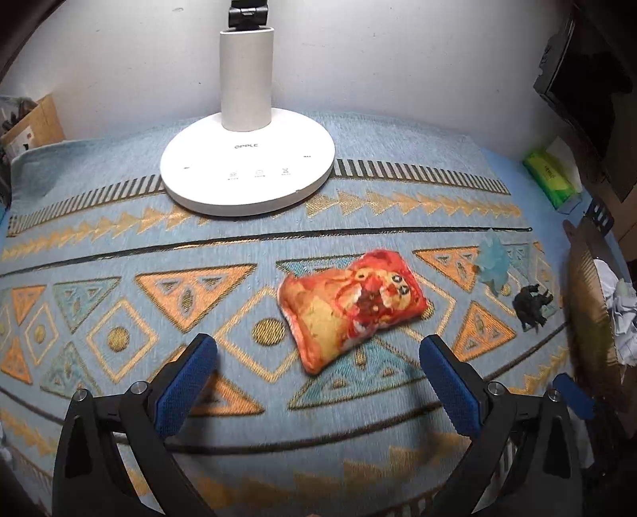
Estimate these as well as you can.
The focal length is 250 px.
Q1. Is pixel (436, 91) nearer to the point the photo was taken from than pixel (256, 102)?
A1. no

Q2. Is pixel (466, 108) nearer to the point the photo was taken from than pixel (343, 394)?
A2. no

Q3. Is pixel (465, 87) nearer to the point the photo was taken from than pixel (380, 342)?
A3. no

